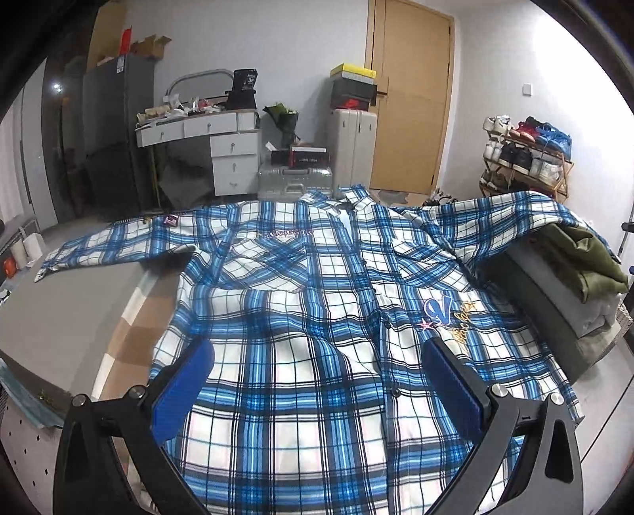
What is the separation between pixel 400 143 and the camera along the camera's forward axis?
6.473ft

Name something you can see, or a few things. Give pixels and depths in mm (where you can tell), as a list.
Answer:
- door [409,98]: 1713 mm
- shoe rack [527,154]

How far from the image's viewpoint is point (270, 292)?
0.339 meters

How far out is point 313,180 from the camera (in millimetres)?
1452

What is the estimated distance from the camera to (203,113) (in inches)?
52.29

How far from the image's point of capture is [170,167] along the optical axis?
1.578 meters

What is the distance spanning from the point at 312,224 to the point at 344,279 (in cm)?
19.5

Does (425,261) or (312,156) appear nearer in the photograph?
(425,261)

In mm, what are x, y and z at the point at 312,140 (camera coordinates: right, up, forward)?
(-41, 1107, 1895)

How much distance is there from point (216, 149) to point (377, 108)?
1391 millimetres

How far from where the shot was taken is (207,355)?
98 millimetres

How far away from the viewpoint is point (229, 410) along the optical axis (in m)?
0.195

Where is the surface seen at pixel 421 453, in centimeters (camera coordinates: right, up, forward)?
(9.6, -17.1, 16.4)

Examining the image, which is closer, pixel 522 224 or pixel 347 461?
pixel 347 461

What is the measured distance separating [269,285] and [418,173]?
2.308m

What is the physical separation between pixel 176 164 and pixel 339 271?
1857mm

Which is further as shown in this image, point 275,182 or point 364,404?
point 275,182

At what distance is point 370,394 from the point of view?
0.217 m
